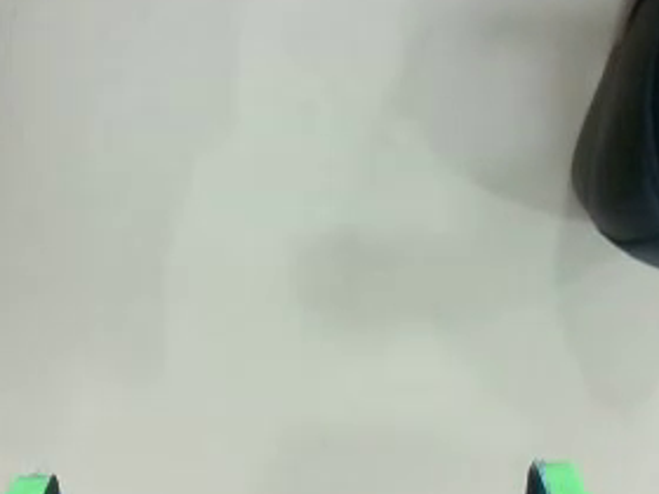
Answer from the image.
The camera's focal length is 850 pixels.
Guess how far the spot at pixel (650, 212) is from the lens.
roughly 28.2 centimeters

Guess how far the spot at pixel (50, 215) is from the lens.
roughly 36.2 centimeters

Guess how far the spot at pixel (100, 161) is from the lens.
roughly 35.6 centimeters

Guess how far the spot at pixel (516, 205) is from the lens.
roughly 36.2 centimeters

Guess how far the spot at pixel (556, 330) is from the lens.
roughly 37.5 centimeters

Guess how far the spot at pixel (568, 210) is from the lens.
roughly 36.2 centimeters

